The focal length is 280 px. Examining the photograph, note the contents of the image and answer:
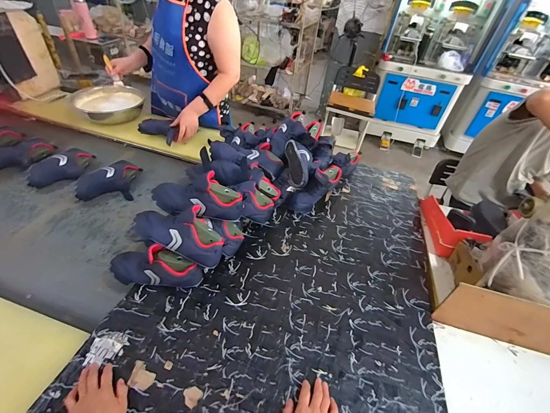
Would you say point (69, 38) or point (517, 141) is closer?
point (517, 141)

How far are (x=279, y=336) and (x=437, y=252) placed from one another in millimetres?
626

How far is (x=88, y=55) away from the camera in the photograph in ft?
6.253

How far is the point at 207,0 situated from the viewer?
1.110m

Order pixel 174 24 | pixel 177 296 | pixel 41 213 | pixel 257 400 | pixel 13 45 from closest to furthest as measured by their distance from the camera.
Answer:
pixel 257 400 → pixel 177 296 → pixel 41 213 → pixel 174 24 → pixel 13 45

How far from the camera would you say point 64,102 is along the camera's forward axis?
1436 mm

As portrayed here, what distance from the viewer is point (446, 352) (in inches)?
27.80

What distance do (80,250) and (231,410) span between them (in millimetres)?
679

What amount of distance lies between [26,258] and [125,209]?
31.4cm

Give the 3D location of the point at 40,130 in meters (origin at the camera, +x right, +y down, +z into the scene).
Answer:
(-1.189, -0.387, 1.408)

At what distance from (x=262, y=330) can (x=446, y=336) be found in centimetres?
49.9

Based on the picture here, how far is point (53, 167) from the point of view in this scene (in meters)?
1.089

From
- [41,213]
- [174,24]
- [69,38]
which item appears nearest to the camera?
[41,213]

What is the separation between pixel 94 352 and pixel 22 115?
1398 mm

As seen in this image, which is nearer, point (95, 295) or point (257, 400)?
point (257, 400)

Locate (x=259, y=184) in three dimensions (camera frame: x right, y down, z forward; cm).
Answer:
(-5.1, -7.0, 89.1)

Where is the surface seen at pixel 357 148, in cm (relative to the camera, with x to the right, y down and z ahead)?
(80.3, -55.7, 267.8)

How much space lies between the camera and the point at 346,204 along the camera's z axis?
107.8 cm

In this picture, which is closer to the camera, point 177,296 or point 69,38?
point 177,296

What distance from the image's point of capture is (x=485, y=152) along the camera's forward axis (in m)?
1.312

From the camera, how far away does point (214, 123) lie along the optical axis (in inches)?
55.01

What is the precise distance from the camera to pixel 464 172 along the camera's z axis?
4.636 ft

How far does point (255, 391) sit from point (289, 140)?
83.2cm
